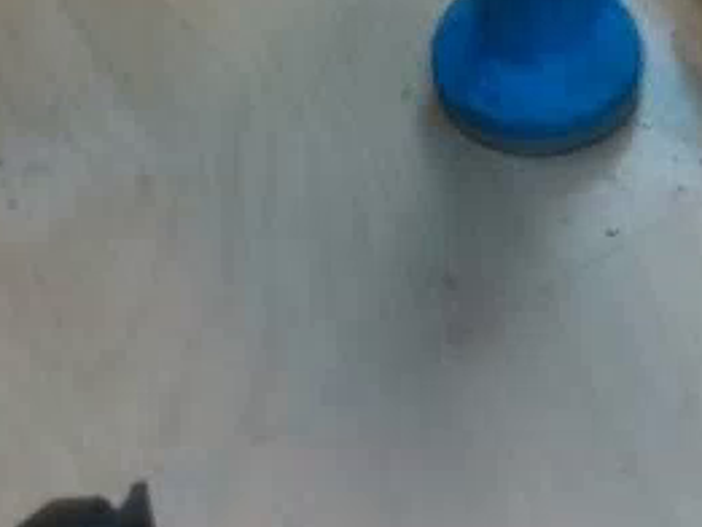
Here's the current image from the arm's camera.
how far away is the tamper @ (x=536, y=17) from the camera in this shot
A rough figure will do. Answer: 36 centimetres from the camera.
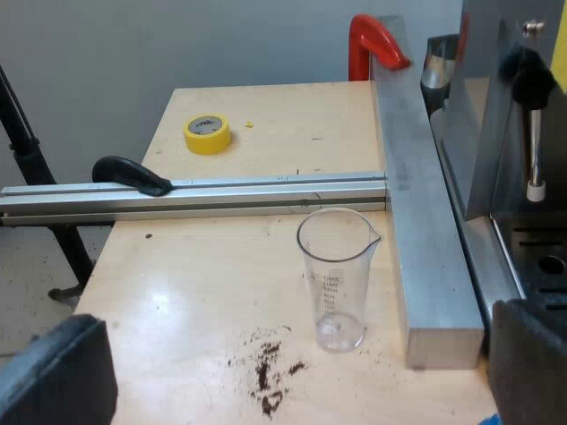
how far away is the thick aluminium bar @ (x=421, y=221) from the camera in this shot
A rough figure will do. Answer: 45 centimetres from the camera.
